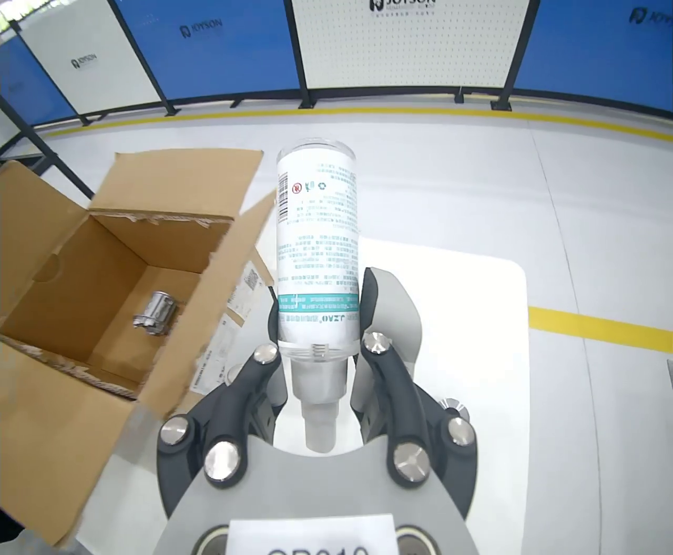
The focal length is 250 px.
Between point (456, 100) and the small metal fitting at (154, 312), the greater distance from the camera belongs to point (456, 100).
Between point (572, 401) and the open cardboard box at (174, 184), the greater distance from the camera belongs to point (572, 401).
Between point (348, 428) and point (243, 101), the greater distance from the camera belongs to point (243, 101).
Between point (204, 193) and point (539, 90), the greater distance from the camera belongs to point (539, 90).
